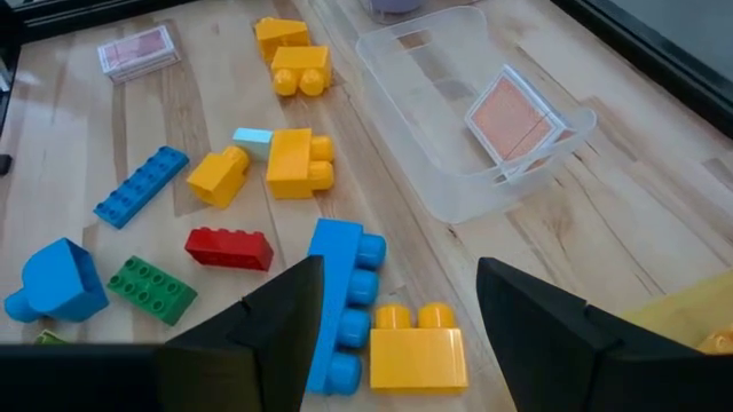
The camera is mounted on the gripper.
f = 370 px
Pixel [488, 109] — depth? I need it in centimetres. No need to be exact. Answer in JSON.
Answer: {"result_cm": 36}
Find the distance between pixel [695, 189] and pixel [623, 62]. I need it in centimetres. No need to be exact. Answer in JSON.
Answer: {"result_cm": 19}
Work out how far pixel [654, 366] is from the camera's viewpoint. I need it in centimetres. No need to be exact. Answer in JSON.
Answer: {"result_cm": 5}
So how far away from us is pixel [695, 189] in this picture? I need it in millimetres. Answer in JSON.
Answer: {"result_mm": 338}
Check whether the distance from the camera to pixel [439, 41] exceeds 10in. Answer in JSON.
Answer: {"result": true}
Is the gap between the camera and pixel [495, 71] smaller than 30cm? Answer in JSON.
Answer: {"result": false}
